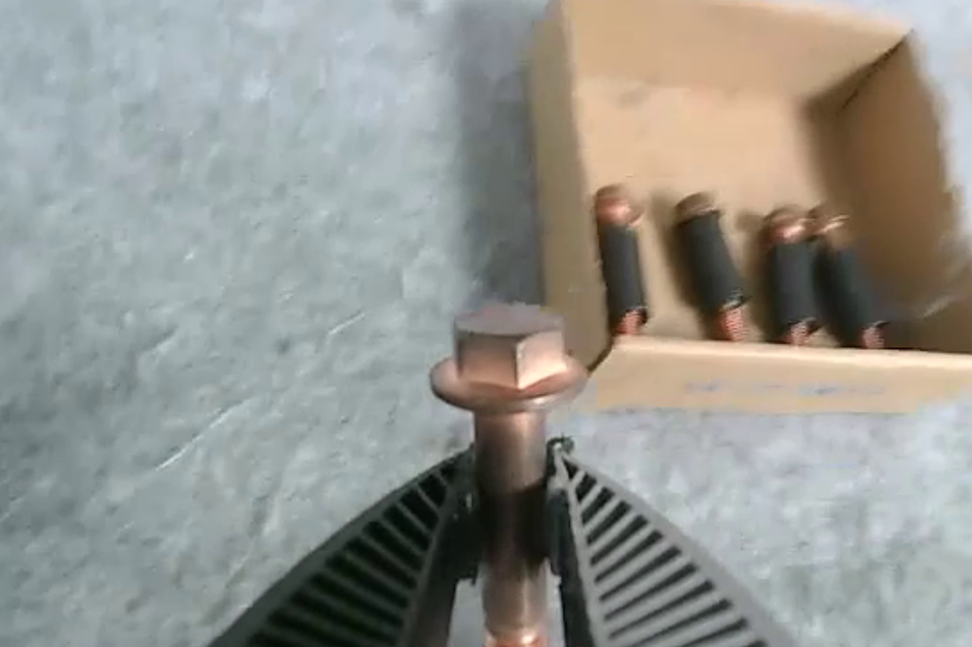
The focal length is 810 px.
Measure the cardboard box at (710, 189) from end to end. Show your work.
True size ≈ 16.1 cm
Edge pixels: (538, 189), (953, 189)
Apparent size = 953 - 538 = 415 px
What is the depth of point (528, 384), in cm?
10.9
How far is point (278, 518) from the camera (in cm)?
24.2
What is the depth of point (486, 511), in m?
0.115
